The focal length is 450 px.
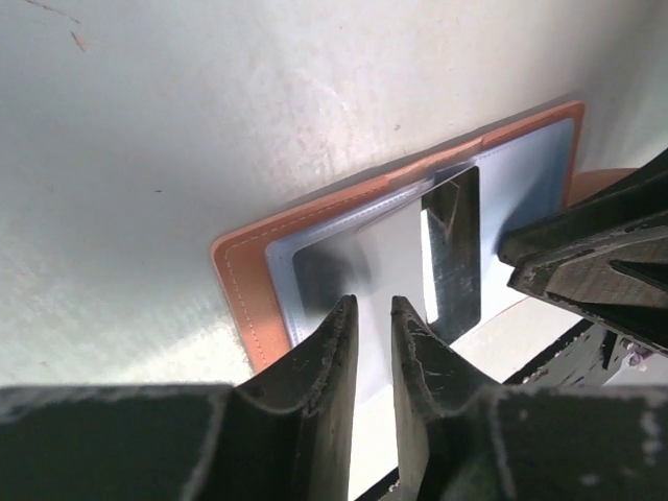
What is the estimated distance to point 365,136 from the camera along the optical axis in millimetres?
136

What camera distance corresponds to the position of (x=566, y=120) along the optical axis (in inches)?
7.15

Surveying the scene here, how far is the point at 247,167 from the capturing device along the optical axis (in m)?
0.121

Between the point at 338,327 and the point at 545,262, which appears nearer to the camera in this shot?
the point at 338,327

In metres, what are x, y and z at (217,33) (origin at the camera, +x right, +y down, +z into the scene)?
(-0.026, -0.048, 0.102)

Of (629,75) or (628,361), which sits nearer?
(629,75)

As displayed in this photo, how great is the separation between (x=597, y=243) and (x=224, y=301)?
132mm

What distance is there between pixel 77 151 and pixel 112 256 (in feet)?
0.087

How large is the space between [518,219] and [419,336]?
11.4cm

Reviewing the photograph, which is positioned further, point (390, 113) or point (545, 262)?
point (545, 262)

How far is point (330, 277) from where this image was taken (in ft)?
0.500

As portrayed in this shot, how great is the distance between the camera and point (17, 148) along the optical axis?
0.095 meters

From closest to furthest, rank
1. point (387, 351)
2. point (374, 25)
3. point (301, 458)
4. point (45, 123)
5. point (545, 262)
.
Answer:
1. point (301, 458)
2. point (45, 123)
3. point (374, 25)
4. point (545, 262)
5. point (387, 351)

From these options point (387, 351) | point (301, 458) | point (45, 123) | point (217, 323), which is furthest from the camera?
point (387, 351)

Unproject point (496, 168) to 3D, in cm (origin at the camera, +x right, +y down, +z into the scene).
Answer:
(6.4, -3.2, 17.0)

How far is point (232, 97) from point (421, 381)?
7.9cm

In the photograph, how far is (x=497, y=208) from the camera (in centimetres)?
18.1

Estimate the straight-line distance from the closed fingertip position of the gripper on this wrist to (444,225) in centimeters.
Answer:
4.4

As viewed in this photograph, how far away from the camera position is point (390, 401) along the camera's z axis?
0.216 meters

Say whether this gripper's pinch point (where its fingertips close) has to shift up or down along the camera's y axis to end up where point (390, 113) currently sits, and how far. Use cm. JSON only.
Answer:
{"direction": "up", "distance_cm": 6.0}

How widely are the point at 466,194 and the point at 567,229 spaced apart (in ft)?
0.160

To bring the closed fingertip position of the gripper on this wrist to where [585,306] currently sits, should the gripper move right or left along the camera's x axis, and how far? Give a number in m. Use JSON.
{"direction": "right", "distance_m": 0.086}

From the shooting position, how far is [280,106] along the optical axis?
11.8 cm

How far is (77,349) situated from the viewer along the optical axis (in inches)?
4.79

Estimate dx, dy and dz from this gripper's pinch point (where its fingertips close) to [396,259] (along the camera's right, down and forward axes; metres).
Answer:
(0.010, -0.015, 0.015)

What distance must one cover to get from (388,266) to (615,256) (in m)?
0.085

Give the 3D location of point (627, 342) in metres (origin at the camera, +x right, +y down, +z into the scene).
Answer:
(0.239, 0.075, 0.341)
